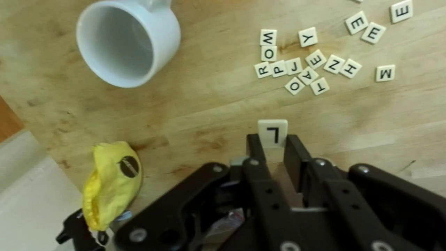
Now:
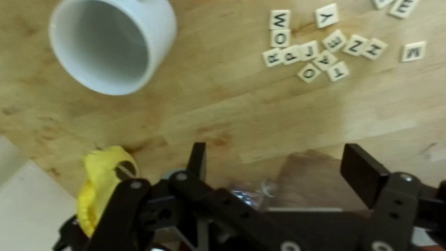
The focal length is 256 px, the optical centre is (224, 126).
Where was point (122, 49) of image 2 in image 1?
[135, 53]
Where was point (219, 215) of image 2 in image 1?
on the gripper
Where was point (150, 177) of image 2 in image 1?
[150, 175]
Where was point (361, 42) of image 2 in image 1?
[338, 62]
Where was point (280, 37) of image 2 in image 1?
[268, 53]
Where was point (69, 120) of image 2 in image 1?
[83, 115]
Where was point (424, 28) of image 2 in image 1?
[395, 52]
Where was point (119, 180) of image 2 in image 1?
[123, 174]
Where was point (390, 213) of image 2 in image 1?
on the gripper
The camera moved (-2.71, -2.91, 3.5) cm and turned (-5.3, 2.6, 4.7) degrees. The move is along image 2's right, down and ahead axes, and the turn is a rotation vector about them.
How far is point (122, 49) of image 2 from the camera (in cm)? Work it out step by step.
In image 1: (135, 53)
Lens distortion: small
Corrected for the turn = (135, 53) rotated by (5.3, -2.6, -4.7) degrees = (112, 34)
Disparity in y = 34 - 49 = -15 px
Pixels from centre = 34 - 126 = -92 px
Depth = (focal length * move down - pixels from centre * move ahead) / disparity = (256 * (-2.91) - (-92) * 3.5) / (-15) = (-744.96 - (-322)) / (-15) = -422.96 / (-15) = 28.2 cm
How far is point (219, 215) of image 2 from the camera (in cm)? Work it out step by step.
In image 1: it moves with the camera, so can't triangulate
Estimated depth ~ 8.5 cm
